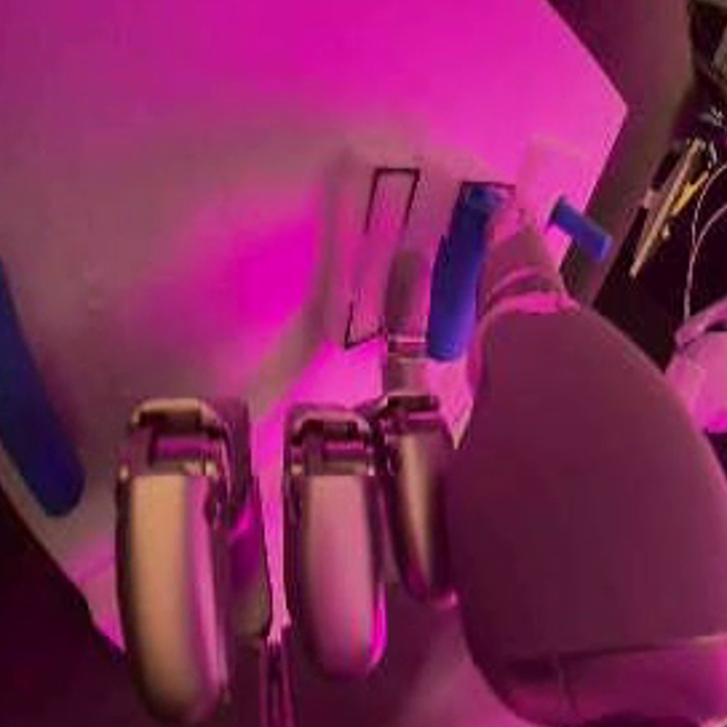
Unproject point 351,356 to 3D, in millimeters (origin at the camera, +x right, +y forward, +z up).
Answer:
(-5, 158, 2)

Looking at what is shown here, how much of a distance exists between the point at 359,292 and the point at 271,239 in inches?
1.32

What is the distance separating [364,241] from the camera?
0.363ft

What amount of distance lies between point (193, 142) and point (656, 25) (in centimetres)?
34.2

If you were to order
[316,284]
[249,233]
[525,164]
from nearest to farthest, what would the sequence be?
[249,233] < [316,284] < [525,164]

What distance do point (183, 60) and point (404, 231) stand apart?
78 millimetres

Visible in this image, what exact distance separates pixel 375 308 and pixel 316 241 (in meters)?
0.03

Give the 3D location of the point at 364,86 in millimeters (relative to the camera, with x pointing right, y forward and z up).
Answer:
(-3, 93, 63)

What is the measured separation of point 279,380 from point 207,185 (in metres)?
0.07

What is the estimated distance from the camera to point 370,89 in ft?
0.31

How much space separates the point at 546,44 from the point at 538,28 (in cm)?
1.2

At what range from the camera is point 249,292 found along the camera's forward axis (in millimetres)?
108

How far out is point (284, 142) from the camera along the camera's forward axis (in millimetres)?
89

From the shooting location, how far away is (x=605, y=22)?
0.457 feet

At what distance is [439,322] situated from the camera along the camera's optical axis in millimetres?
145

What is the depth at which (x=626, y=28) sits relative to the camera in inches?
6.09

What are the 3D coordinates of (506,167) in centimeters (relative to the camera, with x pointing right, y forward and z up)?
(6.6, 15.5, 7.8)

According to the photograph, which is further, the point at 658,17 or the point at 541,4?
the point at 658,17

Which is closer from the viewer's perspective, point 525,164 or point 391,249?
point 391,249

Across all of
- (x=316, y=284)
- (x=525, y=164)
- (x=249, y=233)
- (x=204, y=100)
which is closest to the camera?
(x=204, y=100)

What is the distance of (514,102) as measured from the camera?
134 mm

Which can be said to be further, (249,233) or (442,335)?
(442,335)

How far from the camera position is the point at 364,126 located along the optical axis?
10.1 cm
